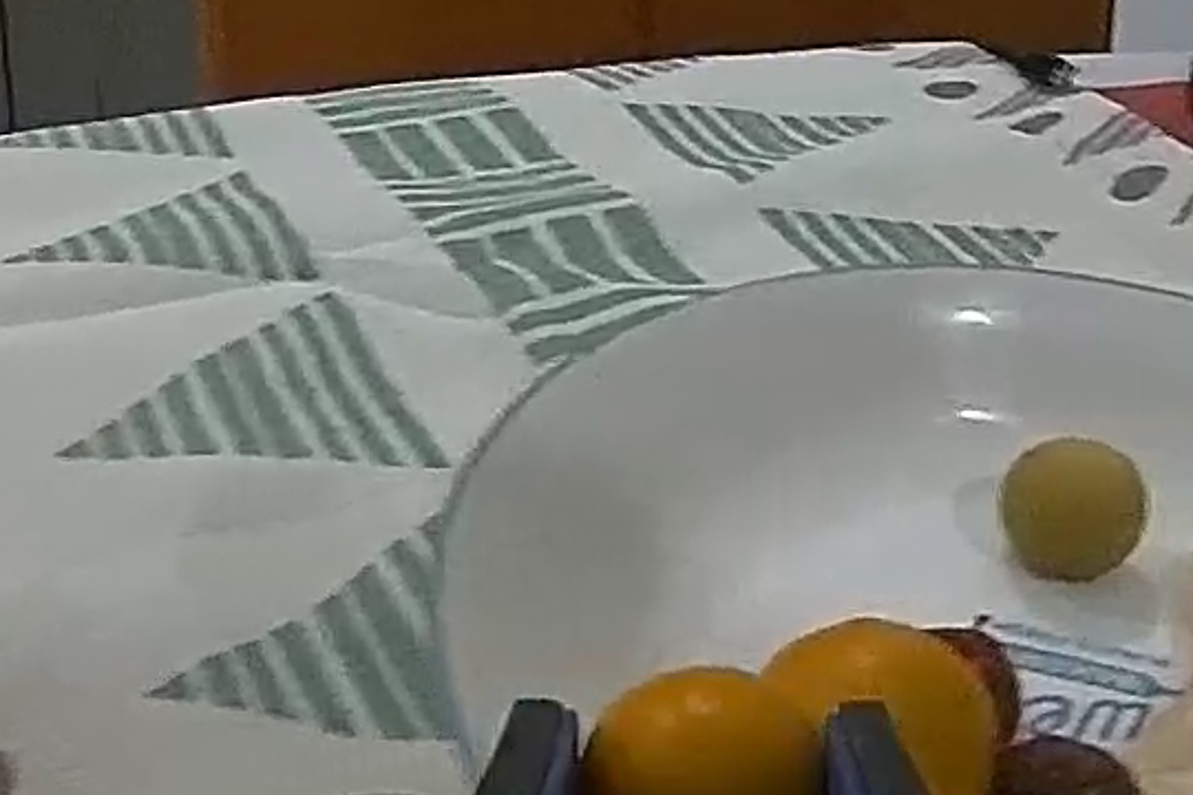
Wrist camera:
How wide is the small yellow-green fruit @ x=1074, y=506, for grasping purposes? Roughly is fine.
1 inch
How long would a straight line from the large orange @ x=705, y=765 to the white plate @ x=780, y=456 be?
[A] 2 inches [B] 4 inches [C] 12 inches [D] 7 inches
D
